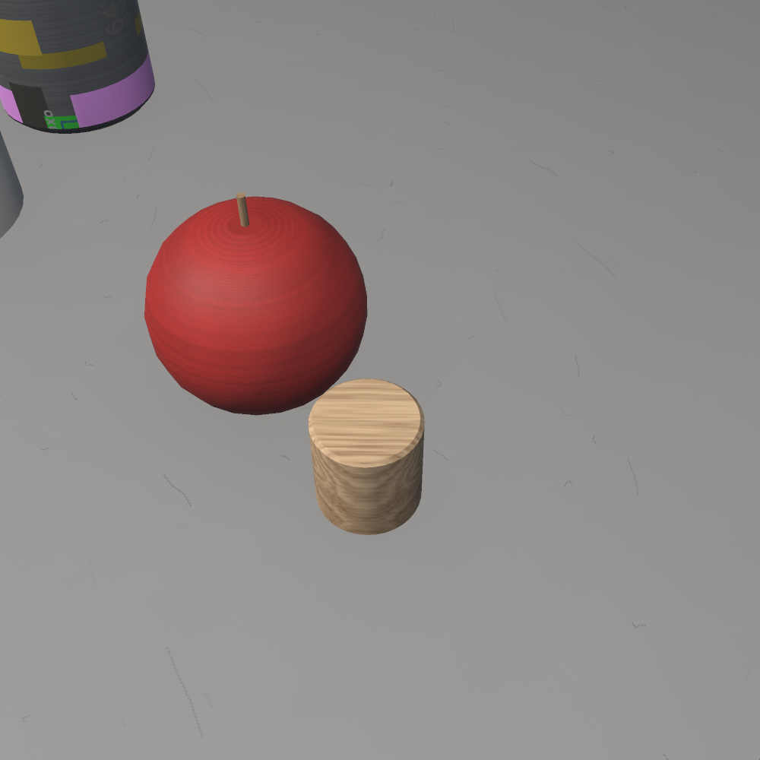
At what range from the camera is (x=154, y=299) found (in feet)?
0.836

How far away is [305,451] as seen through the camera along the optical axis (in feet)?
0.909

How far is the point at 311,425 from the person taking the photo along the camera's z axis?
0.783 ft

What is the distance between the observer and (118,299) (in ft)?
1.077

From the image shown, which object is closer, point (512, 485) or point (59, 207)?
point (512, 485)

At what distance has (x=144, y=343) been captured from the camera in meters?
0.312

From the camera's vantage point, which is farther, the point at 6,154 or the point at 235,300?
the point at 6,154

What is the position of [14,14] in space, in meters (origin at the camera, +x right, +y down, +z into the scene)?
(-0.155, -0.155, 0.363)

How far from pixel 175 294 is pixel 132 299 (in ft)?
0.291

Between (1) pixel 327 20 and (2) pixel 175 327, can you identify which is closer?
(2) pixel 175 327

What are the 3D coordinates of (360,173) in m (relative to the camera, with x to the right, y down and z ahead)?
(-0.009, -0.092, 0.384)

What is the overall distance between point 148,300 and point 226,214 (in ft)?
0.115

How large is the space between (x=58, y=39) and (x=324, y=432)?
24.6 cm

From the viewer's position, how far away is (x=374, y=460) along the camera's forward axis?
230mm

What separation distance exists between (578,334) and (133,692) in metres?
0.191

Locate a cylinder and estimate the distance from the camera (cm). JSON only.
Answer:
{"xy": [367, 455], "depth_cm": 23.1}

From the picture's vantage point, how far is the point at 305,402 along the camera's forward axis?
0.888 ft

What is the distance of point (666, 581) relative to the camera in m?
0.244
